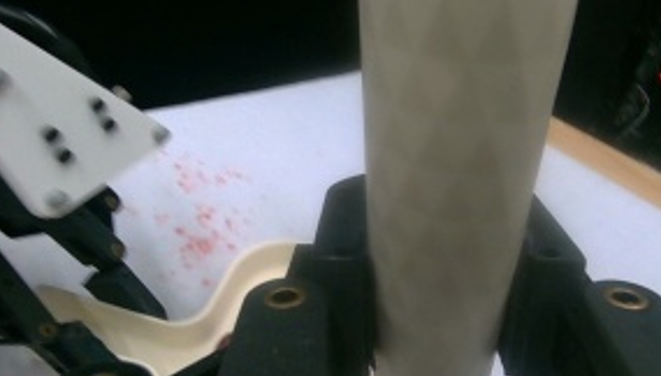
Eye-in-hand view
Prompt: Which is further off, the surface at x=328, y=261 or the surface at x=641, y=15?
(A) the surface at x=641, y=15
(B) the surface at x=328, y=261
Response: A

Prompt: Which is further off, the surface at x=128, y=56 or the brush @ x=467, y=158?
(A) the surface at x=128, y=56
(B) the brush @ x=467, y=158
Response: A

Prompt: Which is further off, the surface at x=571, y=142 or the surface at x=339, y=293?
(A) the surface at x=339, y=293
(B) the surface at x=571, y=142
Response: B

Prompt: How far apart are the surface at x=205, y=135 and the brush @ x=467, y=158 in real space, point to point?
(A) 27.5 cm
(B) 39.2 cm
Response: B

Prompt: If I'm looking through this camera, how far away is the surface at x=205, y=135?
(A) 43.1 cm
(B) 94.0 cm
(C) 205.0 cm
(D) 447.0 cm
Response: A

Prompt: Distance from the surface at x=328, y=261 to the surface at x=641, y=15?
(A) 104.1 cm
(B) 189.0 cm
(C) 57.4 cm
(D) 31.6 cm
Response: B

